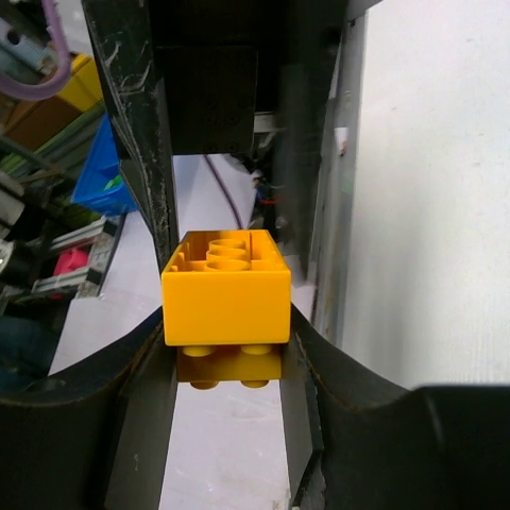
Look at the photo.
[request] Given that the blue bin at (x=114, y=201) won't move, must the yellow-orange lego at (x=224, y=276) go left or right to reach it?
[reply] left
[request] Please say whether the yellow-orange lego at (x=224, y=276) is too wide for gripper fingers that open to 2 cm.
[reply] yes
